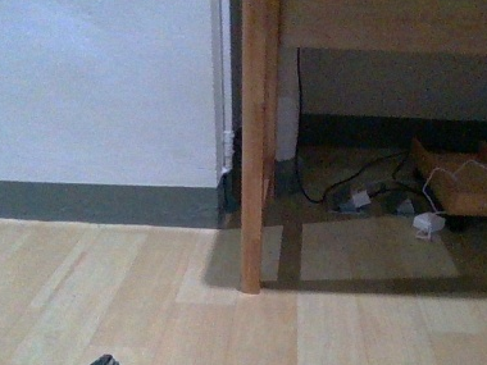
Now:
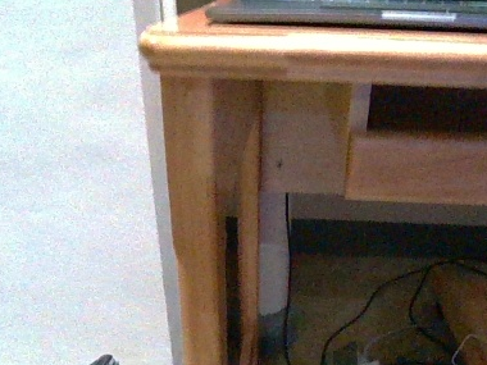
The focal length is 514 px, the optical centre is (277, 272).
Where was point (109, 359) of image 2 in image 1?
on the gripper
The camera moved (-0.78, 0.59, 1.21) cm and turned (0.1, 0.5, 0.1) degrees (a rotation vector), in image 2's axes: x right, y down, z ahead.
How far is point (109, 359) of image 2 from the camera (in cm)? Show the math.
In image 1: it moves with the camera, so can't triangulate
Estimated depth ≈ 10.1 cm
